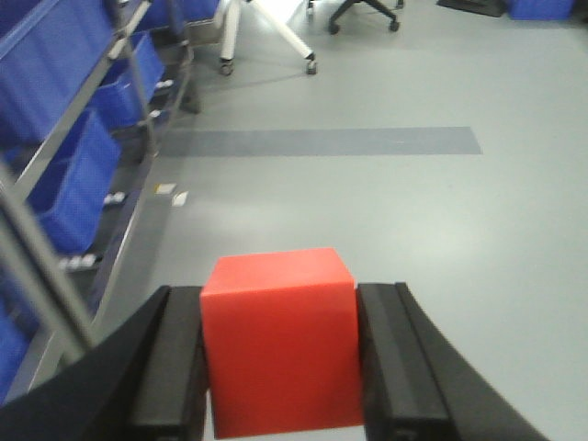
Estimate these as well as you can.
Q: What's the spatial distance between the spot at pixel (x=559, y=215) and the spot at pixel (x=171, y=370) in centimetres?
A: 178.2 cm
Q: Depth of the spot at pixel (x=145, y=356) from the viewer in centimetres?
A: 8.7 cm
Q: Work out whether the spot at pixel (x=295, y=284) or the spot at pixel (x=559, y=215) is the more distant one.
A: The spot at pixel (x=559, y=215)
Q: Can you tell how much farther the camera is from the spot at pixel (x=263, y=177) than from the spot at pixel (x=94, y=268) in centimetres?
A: 63.1 cm
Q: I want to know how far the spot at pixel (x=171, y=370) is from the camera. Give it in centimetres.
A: 8.6 cm
